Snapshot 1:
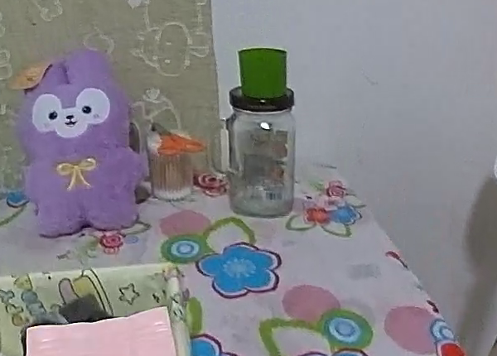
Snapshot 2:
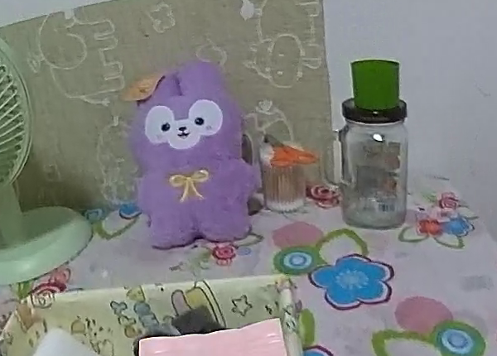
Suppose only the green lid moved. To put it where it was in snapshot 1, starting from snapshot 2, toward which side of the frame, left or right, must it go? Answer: left
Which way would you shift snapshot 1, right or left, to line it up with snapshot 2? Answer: right
